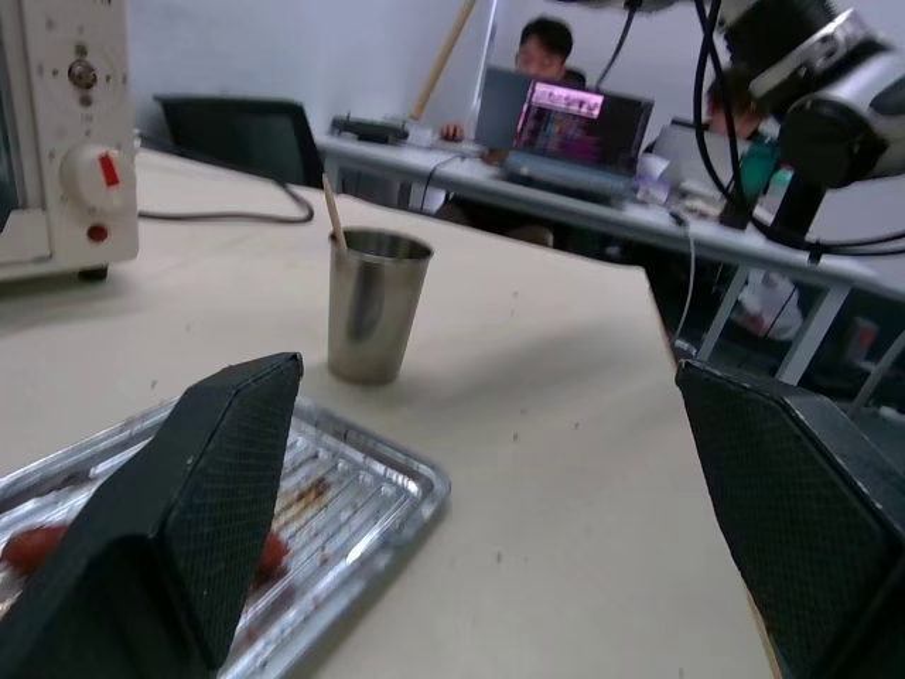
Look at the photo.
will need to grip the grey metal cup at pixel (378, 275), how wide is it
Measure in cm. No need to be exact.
Approximately 5 cm
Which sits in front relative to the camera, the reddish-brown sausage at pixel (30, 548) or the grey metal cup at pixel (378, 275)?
The reddish-brown sausage
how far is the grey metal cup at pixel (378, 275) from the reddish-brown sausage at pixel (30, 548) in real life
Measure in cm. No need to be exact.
Approximately 20 cm
